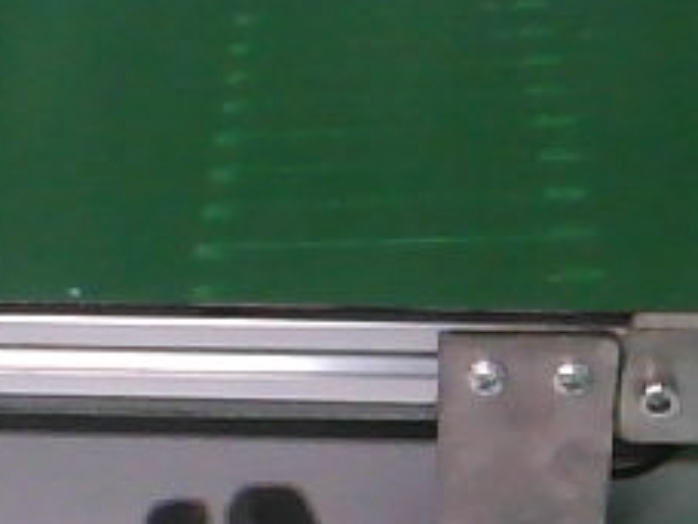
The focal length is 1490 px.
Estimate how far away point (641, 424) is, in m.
0.286
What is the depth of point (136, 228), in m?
0.316
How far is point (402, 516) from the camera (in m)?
0.341
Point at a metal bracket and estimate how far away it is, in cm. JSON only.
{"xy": [525, 396], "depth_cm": 28.7}
